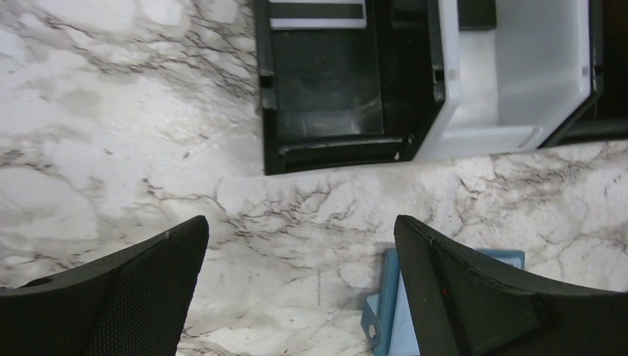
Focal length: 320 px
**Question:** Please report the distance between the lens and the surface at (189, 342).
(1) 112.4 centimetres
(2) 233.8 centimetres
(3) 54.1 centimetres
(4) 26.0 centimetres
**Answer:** 4

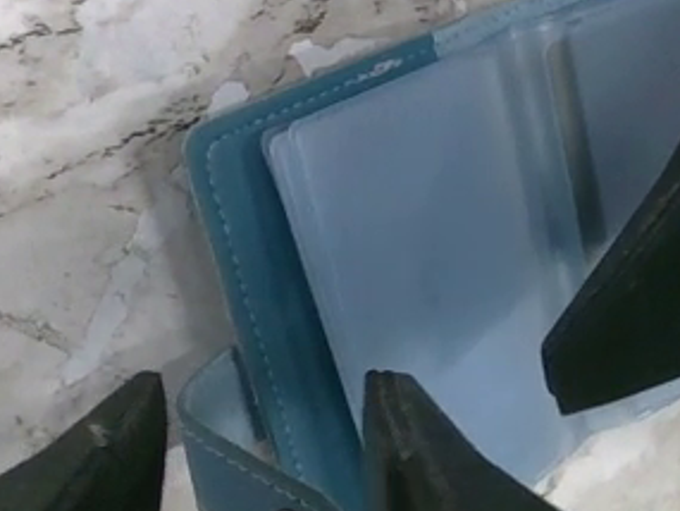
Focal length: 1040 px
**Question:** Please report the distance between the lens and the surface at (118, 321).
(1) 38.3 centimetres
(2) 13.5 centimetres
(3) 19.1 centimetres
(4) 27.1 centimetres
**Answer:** 3

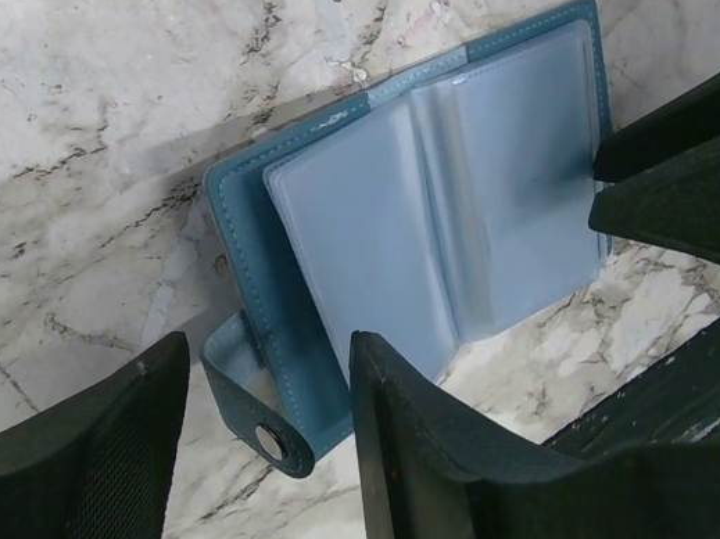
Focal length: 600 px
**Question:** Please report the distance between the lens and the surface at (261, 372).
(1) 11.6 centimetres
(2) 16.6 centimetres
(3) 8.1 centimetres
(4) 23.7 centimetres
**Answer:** 2

